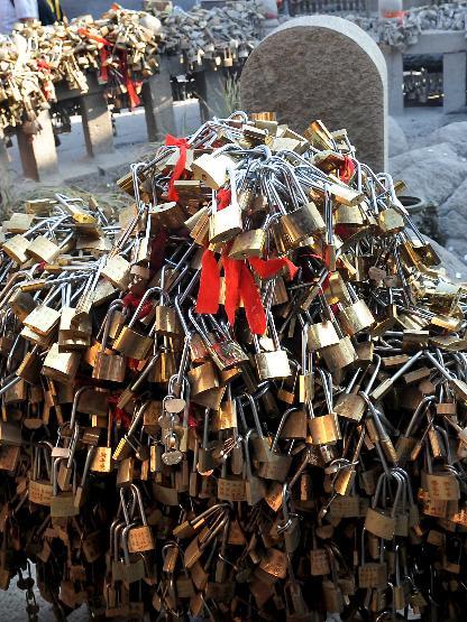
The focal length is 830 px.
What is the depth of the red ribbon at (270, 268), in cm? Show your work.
Edge pixels: (252, 269), (297, 268)
Real span ≈ 10.1 cm
Apparent span = sqrt((297 - 252)^2 + (269 - 268)^2) = 45 px
Depth = focal length * real span / apparent span = 830 * 10.1 / 45 = 186.3 cm
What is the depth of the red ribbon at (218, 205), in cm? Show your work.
Edge pixels: (224, 186), (205, 313)
Real span ≈ 28.3 cm
Apparent span = sqrt((224 - 205)^2 + (313 - 186)^2) = 128 px
Depth = focal length * real span / apparent span = 830 * 28.3 / 128 = 183.5 cm
